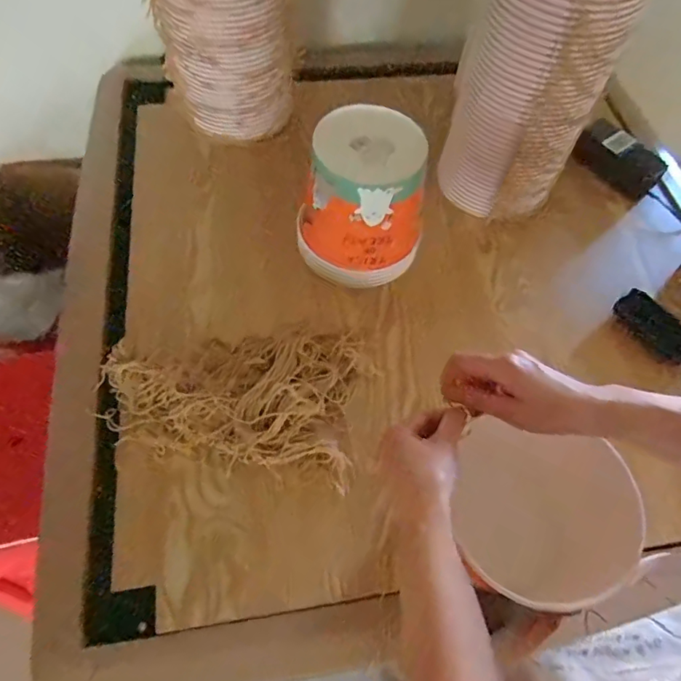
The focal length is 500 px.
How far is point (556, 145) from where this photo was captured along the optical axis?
64.8 centimetres

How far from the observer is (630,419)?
394mm

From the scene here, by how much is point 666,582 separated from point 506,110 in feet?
1.71

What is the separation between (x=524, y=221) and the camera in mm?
732

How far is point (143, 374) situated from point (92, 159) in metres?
0.48

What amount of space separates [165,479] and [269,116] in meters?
0.56

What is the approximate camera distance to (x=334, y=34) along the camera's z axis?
1.26m

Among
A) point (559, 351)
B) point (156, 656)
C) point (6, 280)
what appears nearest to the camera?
point (156, 656)

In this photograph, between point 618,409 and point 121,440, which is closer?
point 618,409

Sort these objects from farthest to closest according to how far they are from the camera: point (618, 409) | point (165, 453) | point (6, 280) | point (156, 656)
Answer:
point (6, 280) → point (165, 453) → point (156, 656) → point (618, 409)

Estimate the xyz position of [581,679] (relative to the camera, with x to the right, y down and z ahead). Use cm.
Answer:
(13.4, 18.8, 27.8)

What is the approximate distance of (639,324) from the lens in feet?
2.12

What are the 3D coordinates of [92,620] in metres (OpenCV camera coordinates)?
(-0.230, 0.261, 0.468)

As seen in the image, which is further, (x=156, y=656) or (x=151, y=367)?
(x=151, y=367)

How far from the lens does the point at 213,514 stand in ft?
1.72

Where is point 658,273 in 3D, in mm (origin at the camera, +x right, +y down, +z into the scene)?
(473, -99, 748)

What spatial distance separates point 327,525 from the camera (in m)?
0.53

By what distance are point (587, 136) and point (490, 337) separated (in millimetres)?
360

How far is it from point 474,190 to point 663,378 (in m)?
0.35

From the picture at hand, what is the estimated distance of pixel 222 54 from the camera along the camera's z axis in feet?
2.19

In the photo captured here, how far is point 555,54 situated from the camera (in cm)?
53.0

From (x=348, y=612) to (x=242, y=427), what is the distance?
8.36 inches

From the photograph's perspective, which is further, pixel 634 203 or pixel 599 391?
pixel 634 203
